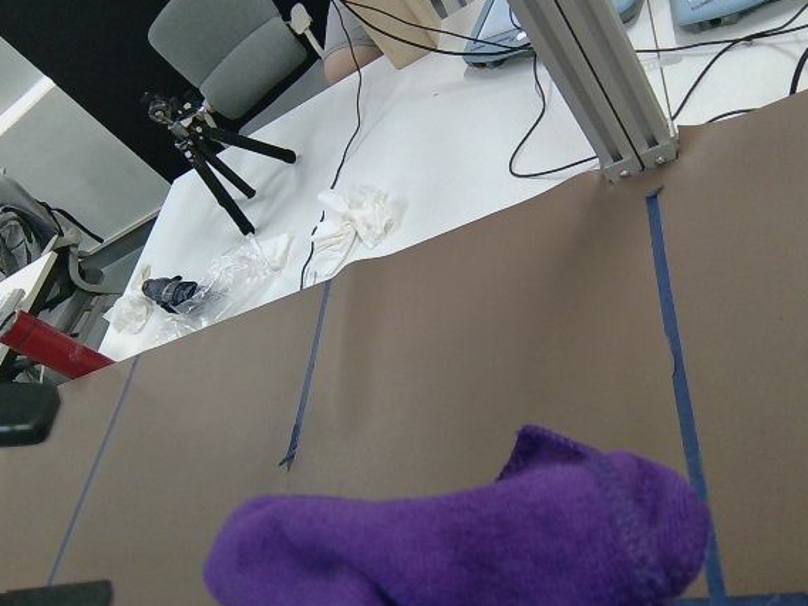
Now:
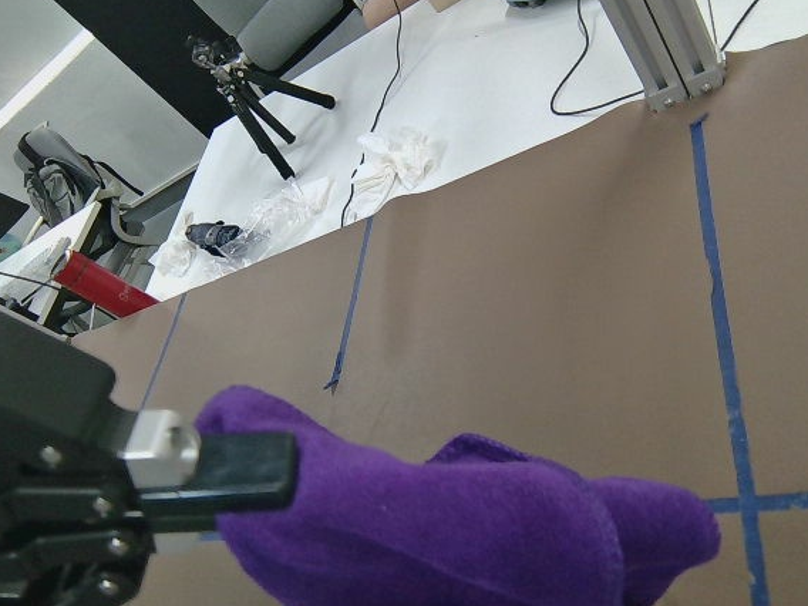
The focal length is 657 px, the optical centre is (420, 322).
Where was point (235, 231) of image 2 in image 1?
[192, 288]
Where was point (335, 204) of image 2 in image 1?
[294, 261]
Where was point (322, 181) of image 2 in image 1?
[281, 238]
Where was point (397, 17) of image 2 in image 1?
[357, 74]
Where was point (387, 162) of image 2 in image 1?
[347, 220]
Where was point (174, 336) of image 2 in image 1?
[125, 402]
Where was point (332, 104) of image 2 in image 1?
[292, 159]
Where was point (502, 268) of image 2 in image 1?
[462, 339]
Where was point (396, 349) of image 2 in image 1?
[354, 423]
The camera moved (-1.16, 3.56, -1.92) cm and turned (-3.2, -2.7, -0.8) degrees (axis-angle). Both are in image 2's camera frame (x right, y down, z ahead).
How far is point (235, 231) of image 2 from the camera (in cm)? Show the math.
In image 1: (192, 288)
Lens distortion: small
Without the rotation = (192, 288) rotated by (3.2, 2.7, 0.8) degrees = (226, 249)
Shift in y = 249 - 231 = 18 px
Pixels from centre = 249 - 322 = -73 px
Depth = (focal length · move down - pixels from centre · move ahead) / shift = (657 · 3.56 - (-73) · (-1.92)) / 18 = (2338.92 - 140.16) / 18 = 2198.76 / 18 = 122.2 cm
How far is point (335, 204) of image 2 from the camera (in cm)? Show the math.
In image 1: (294, 261)
Lens distortion: small
Without the rotation = (294, 261) rotated by (3.2, 2.7, 0.8) degrees = (326, 223)
Shift in y = 223 - 204 = 19 px
Pixels from centre = 223 - 322 = -99 px
Depth = (focal length · move down - pixels from centre · move ahead) / shift = (657 · 3.56 - (-99) · (-1.92)) / 19 = (2338.92 - 190.08) / 19 = 2148.84 / 19 = 113.1 cm
